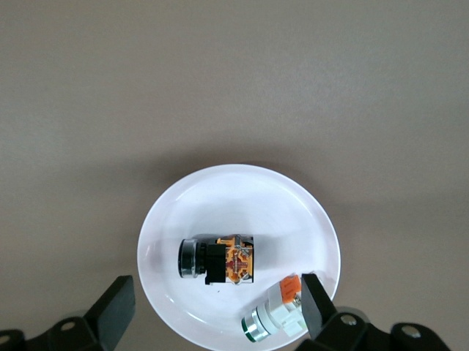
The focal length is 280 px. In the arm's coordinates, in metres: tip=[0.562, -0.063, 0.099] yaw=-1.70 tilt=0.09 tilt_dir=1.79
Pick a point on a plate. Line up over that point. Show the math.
Plate: at (227, 199)
Where the gripper would land: (233, 223)
Gap right in the picture ≈ -0.005 m
Gap up in the picture ≈ 0.024 m
Picture right, in the arm's axes = (cos(yaw), sin(yaw)) = (cos(-1.70), sin(-1.70)) = (-0.129, -0.992)
Picture up, in the arm's axes = (-sin(yaw), cos(yaw)) = (0.992, -0.129)
Move = gap right · picture right + gap up · picture up = -0.005 · (-0.129, -0.992) + 0.024 · (0.992, -0.129) = (0.024, 0.002) m
Target = tip + move = (0.562, -0.063) + (0.024, 0.002) = (0.586, -0.061) m
Length of the move = √(0.024² + 0.002²) = 0.024 m
Lined up before the move (within 0.02 m)? 0.024 ≥ 0.02, so no
